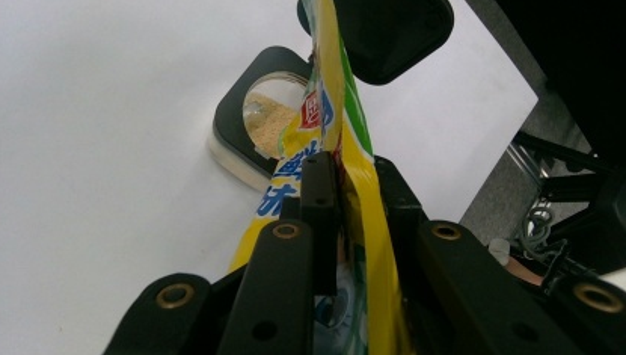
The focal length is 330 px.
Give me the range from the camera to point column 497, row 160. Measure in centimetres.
37.8 cm
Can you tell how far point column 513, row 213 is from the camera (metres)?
1.338 m
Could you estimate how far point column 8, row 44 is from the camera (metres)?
0.221 m
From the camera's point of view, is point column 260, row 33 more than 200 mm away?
Yep
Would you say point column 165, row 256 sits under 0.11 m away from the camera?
Nope
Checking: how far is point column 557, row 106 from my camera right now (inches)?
55.2 in
